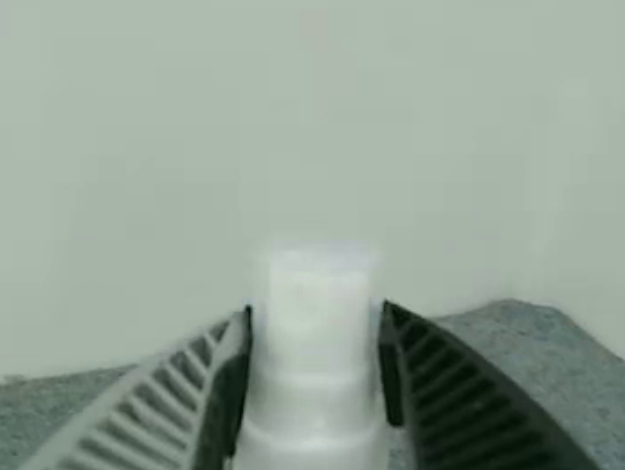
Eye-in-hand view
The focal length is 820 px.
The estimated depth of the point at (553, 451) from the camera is 9.0 centimeters.
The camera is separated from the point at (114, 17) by 48.8 centimeters.
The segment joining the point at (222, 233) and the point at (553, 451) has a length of 52.8 centimeters.
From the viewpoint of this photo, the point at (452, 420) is 9.9 centimeters away.
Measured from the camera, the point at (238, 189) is 59.8 centimeters away.
